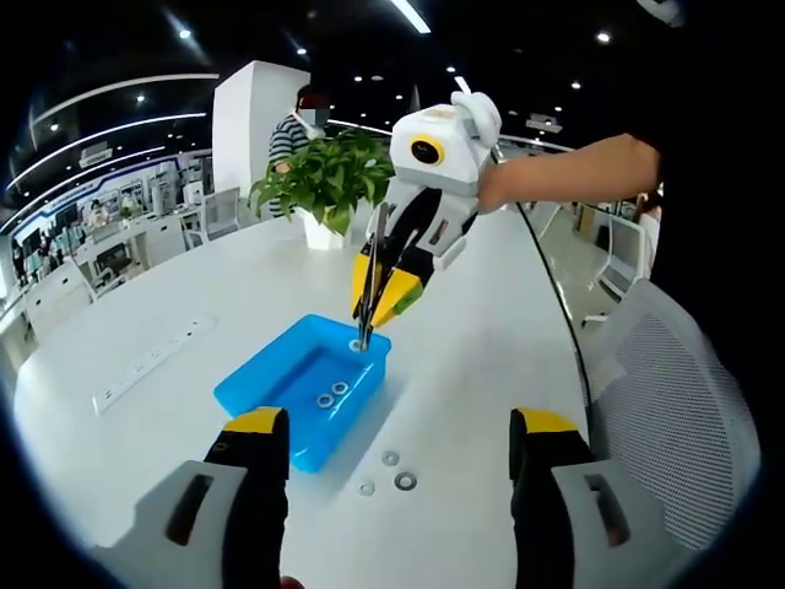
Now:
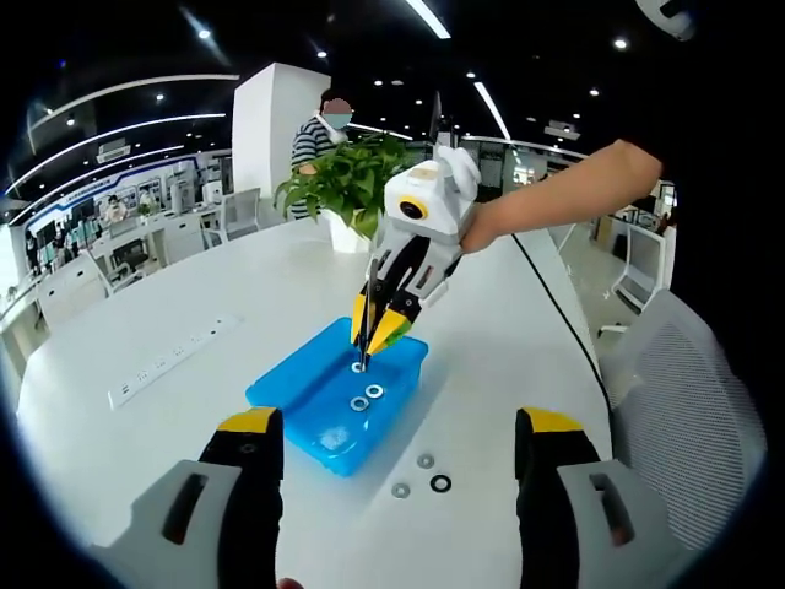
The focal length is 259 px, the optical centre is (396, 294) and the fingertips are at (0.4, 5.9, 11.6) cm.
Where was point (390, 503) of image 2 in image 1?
[355, 501]
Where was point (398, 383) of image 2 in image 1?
[362, 381]
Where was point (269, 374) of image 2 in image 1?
[236, 374]
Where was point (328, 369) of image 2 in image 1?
[296, 367]
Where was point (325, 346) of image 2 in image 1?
[293, 344]
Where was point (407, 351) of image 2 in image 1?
[375, 348]
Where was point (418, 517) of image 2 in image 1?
[384, 515]
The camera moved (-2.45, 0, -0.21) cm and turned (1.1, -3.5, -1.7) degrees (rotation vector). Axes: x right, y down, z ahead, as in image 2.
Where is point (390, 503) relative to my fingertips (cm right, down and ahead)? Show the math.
In image 1: (355, 501)
Lens distortion: too large to triangulate
Depth by eye ≈ 16.4 cm
Right of the camera ≈ -0.5 cm
Down from the camera ≈ 17.4 cm
From the fingertips = (right, down, depth) − fingertips = (-0.5, 17.4, 16.4) − (0.4, 5.9, 11.6) = (-0.9, 11.5, 4.8) cm
Between the fingers? no
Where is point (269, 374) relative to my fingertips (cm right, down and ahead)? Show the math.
In image 1: (236, 374)
Lens distortion: too large to triangulate
Depth by eye ≈ 22.8 cm
Right of the camera ≈ -12.8 cm
Down from the camera ≈ 8.0 cm
From the fingertips = (right, down, depth) − fingertips = (-12.8, 8.0, 22.8) − (0.4, 5.9, 11.6) = (-13.2, 2.1, 11.2) cm
Between the fingers? no
